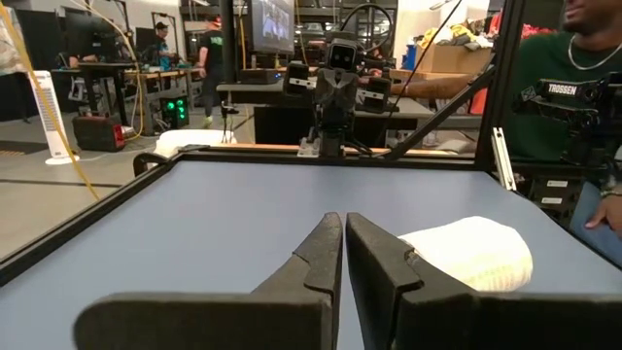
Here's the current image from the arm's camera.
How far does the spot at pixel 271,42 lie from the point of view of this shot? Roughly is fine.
Approx. 1.28 m.
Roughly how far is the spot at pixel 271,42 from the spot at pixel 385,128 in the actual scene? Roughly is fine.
Approx. 0.61 m.
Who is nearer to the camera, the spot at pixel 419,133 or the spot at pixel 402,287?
The spot at pixel 402,287.
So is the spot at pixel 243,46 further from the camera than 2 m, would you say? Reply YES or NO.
NO.
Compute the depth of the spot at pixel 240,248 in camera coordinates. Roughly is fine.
Approx. 0.43 m.
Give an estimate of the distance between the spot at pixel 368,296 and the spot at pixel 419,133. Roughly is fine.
Approx. 0.72 m.
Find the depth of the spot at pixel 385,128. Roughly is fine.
Approx. 1.07 m.
